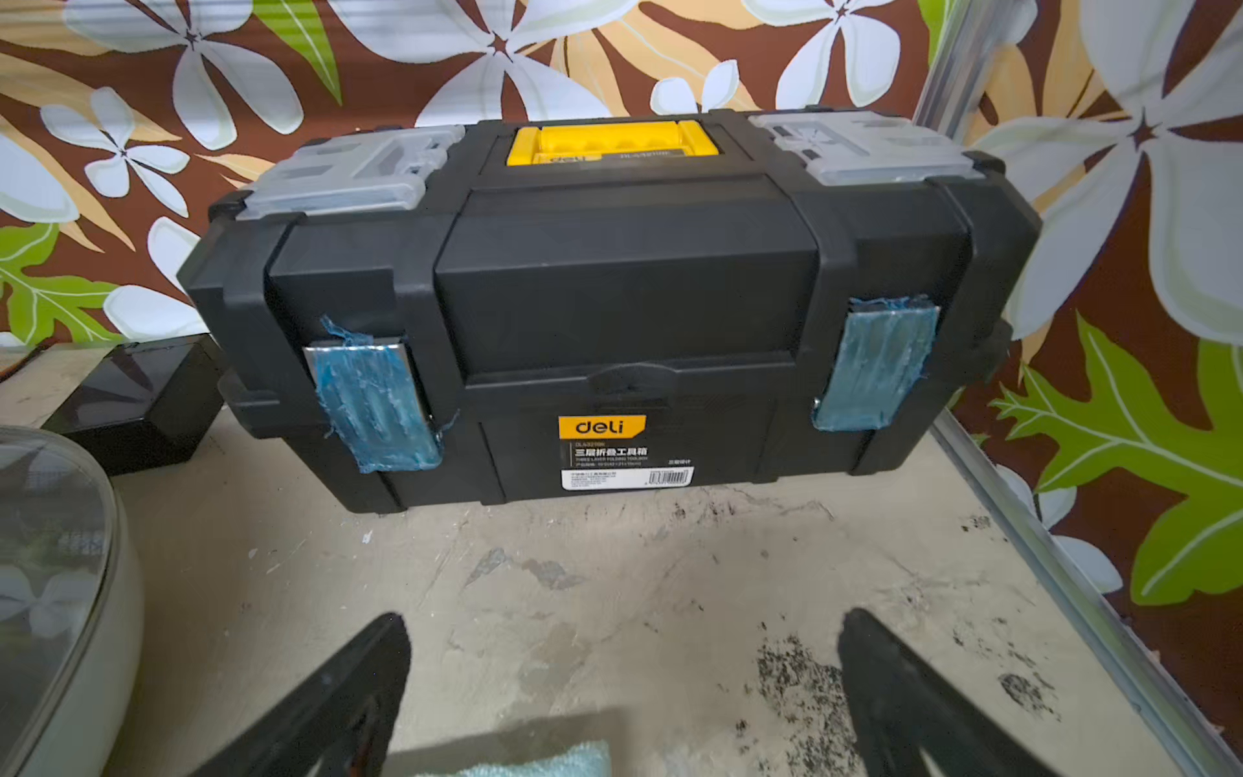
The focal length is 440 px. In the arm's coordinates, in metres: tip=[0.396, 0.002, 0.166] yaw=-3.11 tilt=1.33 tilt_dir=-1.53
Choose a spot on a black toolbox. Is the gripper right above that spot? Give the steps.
Black toolbox: at (605, 304)
Where the gripper would land: below the picture
Error right in the picture ≈ -0.008 m
Error up in the picture ≈ 0.137 m
Picture right, in the arm's axes = (cos(yaw), sin(yaw)) = (cos(-3.11), sin(-3.11)) = (-1.000, -0.032)
Picture up, in the arm's axes = (-sin(yaw), cos(yaw)) = (0.032, -1.000)
Move = error right * picture right + error up * picture up = -0.008 * (-1.000, -0.032) + 0.137 * (0.032, -1.000) = (0.012, -0.137) m
New position = tip + move = (0.396, 0.002) + (0.012, -0.137) = (0.408, -0.135) m
Length of the move = sqrt(0.012^2 + (-0.137)^2) = 0.138 m
Lined up (within 0.02 m)? 0.138 >= 0.02, so no
